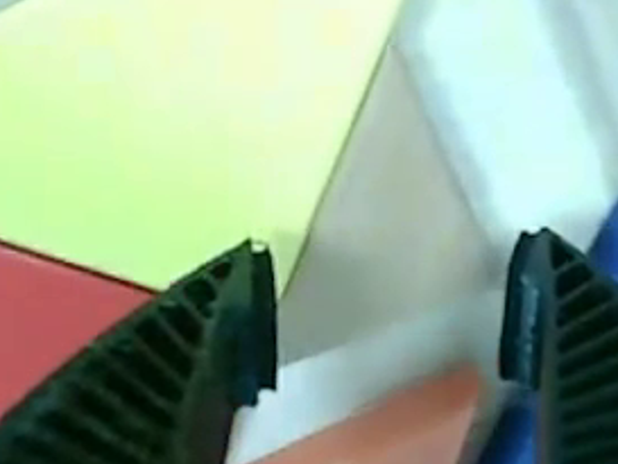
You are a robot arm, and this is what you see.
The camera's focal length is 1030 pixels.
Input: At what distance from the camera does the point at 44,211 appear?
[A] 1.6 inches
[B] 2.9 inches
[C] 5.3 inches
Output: [C] 5.3 inches
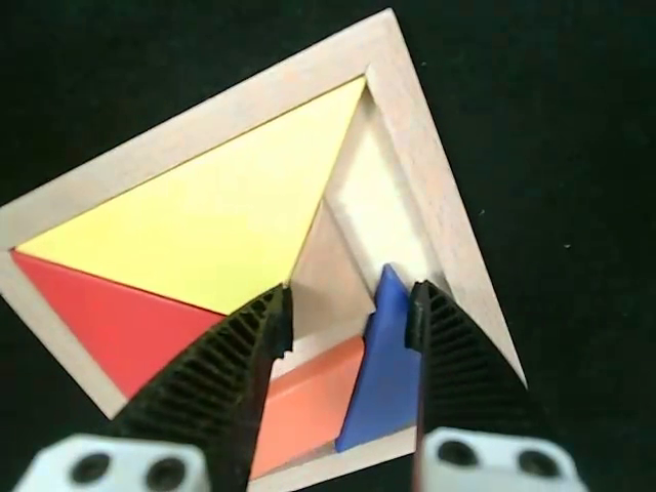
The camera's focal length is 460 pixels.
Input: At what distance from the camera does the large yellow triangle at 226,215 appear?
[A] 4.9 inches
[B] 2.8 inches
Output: [A] 4.9 inches
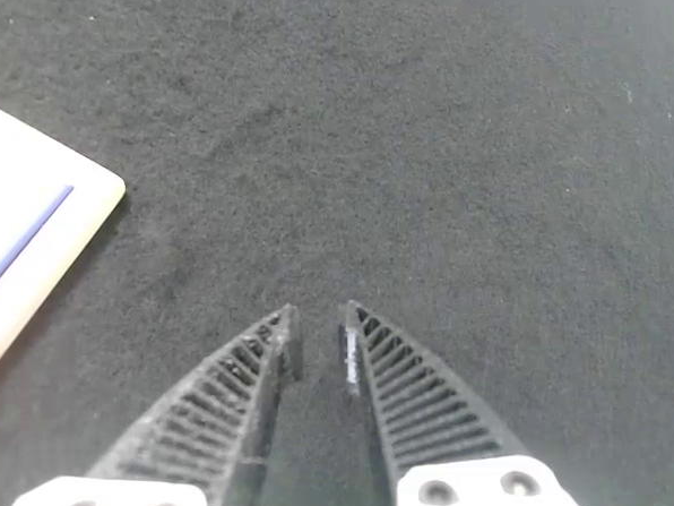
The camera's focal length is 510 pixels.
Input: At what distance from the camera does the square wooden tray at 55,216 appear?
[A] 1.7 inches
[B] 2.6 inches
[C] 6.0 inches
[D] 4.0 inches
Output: [C] 6.0 inches
